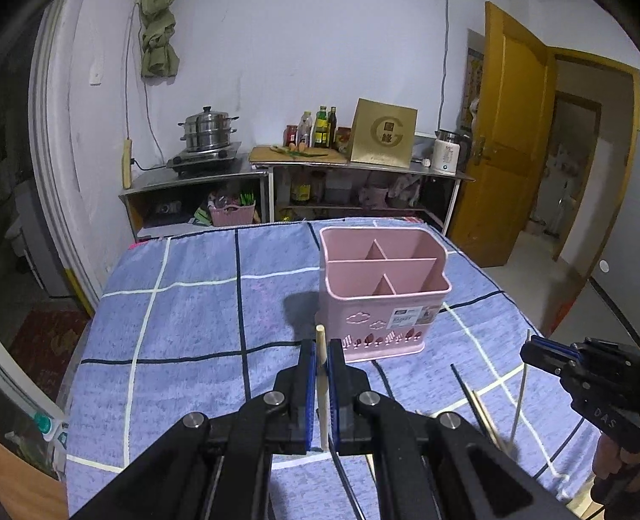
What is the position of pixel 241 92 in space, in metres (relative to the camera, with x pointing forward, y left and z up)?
(1.233, 0.454, 0.979)

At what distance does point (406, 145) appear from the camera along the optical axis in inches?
44.46

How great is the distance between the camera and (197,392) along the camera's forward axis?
9.97 inches

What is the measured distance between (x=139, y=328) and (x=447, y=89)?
2.001 m

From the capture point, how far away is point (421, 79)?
130.4 cm

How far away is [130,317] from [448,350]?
1.621 ft

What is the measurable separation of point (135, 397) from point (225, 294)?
0.218 meters

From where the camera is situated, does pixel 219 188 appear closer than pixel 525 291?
Yes

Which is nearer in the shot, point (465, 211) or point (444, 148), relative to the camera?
point (444, 148)

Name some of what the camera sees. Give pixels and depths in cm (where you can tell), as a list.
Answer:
- pink basket (384, 288): 29.8 cm
- pale chopstick (323, 390)

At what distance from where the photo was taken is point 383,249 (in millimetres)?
338

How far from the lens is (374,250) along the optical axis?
1.082ft

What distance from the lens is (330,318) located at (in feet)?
0.909

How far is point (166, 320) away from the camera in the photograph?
0.340 m

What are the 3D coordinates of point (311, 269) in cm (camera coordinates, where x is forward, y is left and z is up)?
(46.7, 1.5, -1.7)

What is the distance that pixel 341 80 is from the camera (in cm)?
128.2

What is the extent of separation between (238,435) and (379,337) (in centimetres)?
26.4

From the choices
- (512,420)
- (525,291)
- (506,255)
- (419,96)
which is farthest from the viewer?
(506,255)
